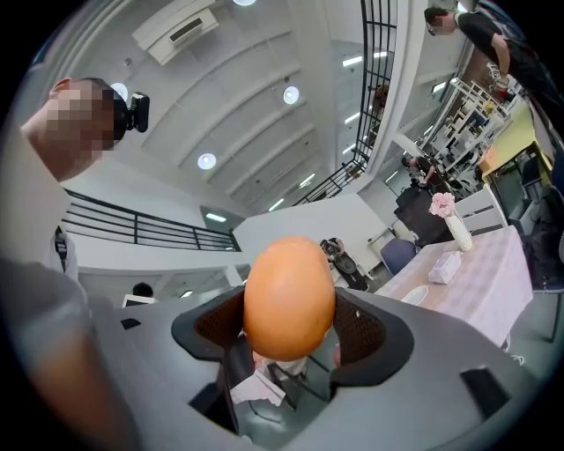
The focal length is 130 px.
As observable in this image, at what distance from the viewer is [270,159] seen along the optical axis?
5.842 metres

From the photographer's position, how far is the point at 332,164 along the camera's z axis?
23.782 ft

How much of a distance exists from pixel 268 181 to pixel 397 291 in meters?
7.114

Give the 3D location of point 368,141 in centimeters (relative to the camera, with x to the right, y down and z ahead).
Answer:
(305.6, -302.6, 396.6)

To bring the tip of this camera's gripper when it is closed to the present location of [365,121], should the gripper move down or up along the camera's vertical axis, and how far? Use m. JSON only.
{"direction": "up", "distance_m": 3.369}

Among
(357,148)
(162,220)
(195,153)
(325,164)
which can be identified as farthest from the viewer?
(325,164)

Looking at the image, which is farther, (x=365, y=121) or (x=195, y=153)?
(x=195, y=153)

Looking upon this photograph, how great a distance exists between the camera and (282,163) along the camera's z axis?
6453mm

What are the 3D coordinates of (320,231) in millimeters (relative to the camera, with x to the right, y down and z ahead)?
(943, 212, 3547)

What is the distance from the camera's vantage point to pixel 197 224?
3.664m

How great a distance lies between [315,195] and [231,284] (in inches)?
188.91

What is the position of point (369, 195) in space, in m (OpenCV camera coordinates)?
(3.841, -1.299, 5.432)

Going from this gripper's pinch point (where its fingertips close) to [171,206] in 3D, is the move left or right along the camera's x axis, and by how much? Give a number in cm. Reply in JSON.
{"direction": "left", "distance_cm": 318.1}

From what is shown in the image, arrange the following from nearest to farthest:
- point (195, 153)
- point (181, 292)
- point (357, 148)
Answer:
point (181, 292) < point (195, 153) < point (357, 148)

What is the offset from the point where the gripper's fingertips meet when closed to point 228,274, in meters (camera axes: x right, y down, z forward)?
(-1.482, 1.280, 3.085)

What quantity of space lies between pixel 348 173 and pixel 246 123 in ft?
15.556

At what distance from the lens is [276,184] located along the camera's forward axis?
741.7cm

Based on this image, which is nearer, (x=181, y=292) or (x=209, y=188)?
(x=181, y=292)

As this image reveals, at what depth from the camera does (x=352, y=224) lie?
10.956 ft

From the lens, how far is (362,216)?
3315 millimetres

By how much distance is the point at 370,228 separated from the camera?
124.27 inches

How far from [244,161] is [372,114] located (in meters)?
5.074

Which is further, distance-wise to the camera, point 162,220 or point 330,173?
point 330,173

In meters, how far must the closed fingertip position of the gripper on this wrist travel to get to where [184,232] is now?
3.637

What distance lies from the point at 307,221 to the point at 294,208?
0.569 metres

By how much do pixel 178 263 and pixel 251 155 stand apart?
196.75 inches

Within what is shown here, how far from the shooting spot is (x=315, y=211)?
3.740 m
